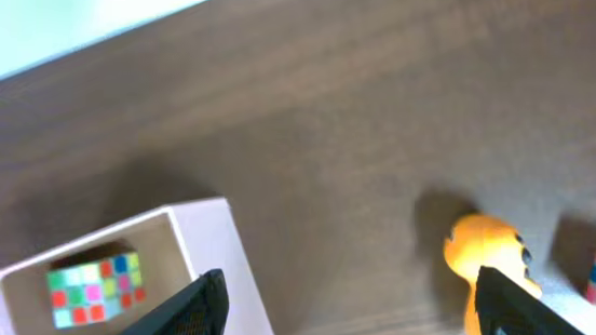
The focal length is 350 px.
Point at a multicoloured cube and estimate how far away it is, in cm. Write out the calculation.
Pixel: (97, 286)
Edge pixels: (89, 263), (103, 322)
Span in pixels = √((103 − 89)² + (322 − 263)²) = 61 px
Physical span ≈ 5.8 cm
Distance from the camera = focal length × physical span ÷ span in pixels = 350 × 5.8 ÷ 61 = 33.3 cm
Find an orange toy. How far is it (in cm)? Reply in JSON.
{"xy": [483, 243], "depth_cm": 29.7}
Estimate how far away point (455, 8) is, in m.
0.365
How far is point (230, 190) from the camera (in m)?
0.385
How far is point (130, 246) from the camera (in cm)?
39.3
